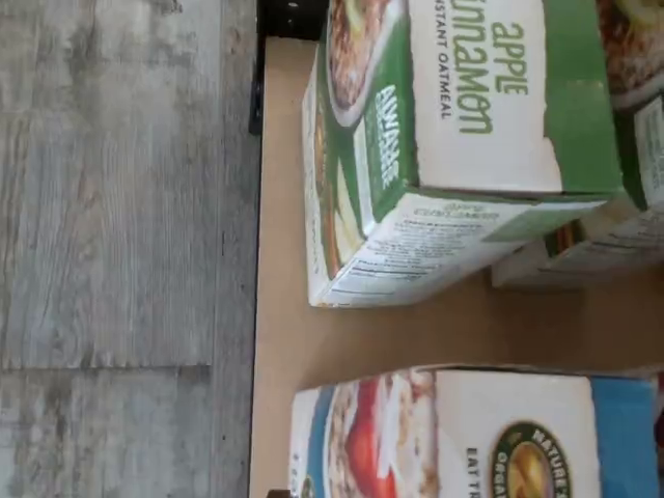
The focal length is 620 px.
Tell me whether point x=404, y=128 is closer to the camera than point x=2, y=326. yes
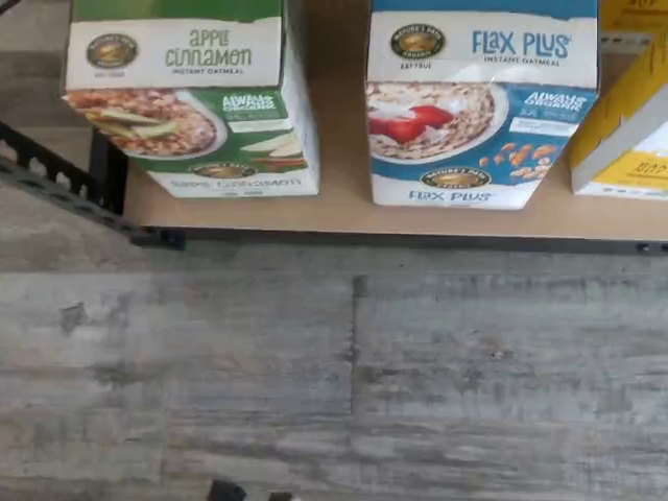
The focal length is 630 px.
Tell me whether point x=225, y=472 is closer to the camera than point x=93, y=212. no
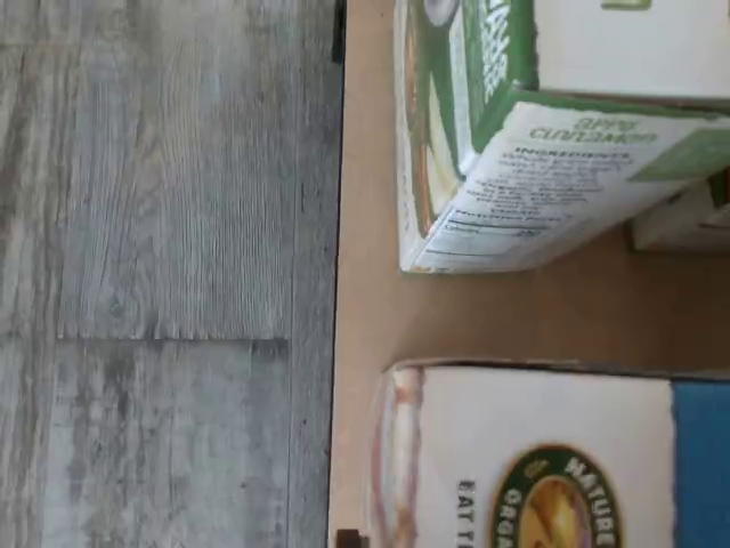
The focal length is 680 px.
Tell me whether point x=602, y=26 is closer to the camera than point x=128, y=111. yes
